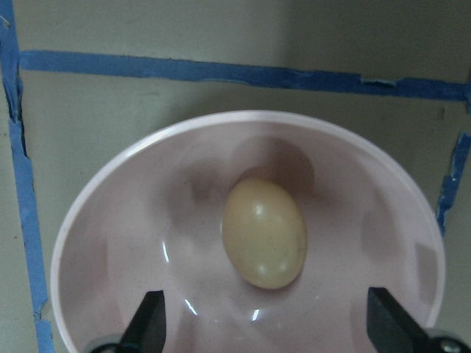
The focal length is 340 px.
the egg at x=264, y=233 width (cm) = 4.1
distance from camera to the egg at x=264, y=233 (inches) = 6.3
